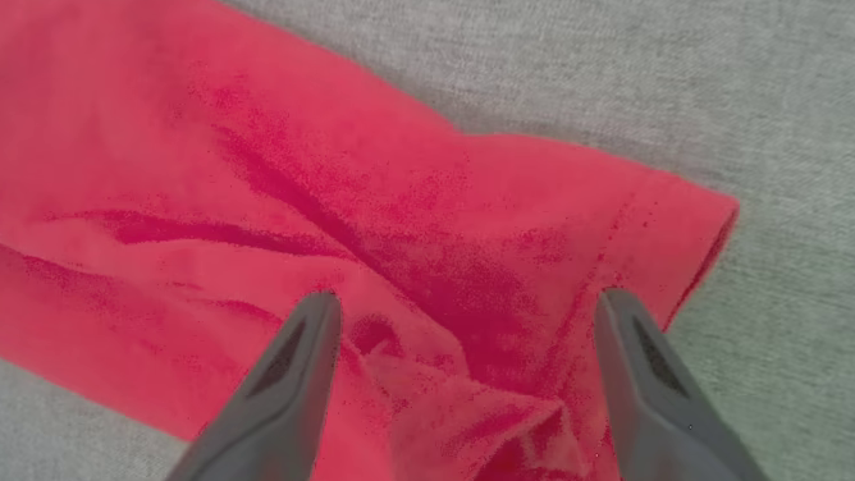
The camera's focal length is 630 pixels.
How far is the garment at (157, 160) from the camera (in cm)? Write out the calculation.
Real span ~ 11.6 cm
Edges: (70, 387), (218, 3)
Span in pixels = sqrt((218 - 70)**2 + (387 - 3)**2) = 412 px
Depth = focal length * real span / span in pixels = 630 * 11.6 / 412 = 17.7 cm
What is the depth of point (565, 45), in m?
0.153
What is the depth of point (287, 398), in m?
0.080
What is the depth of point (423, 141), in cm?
14.1
